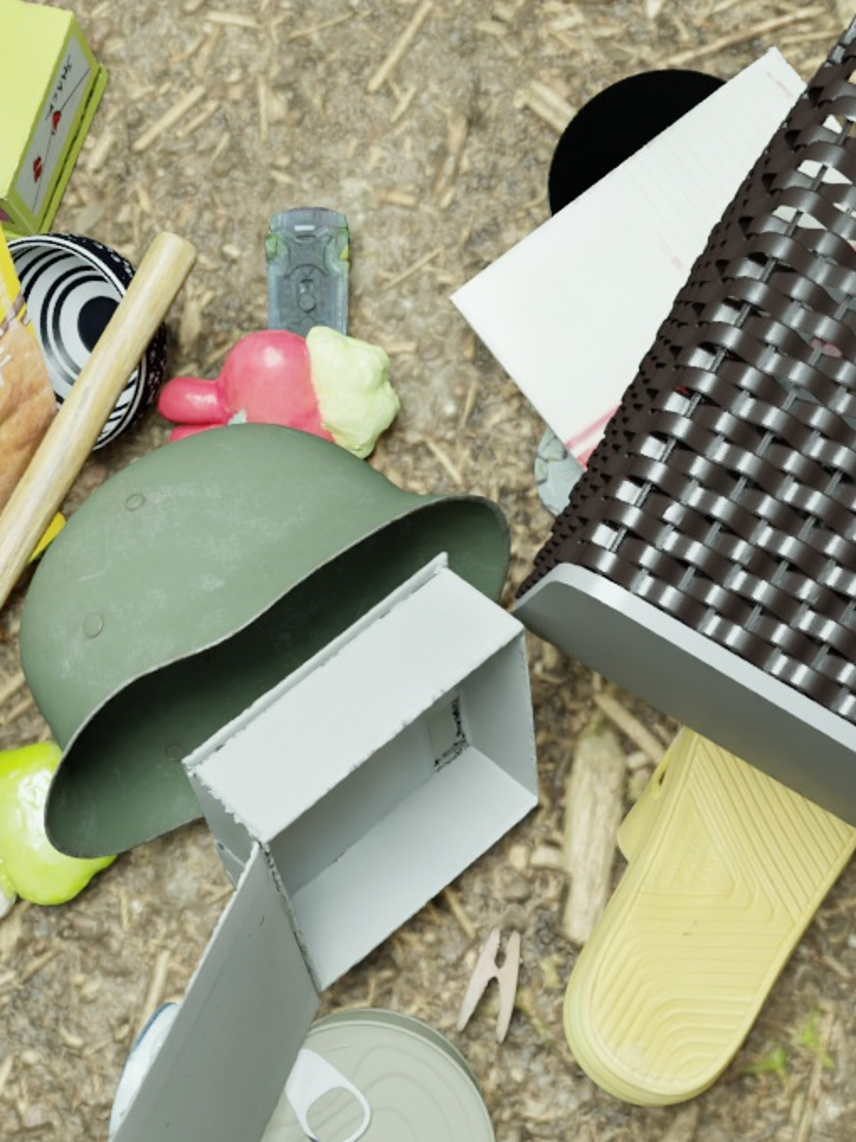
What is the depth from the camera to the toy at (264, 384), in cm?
84.8
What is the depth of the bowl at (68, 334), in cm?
86.5
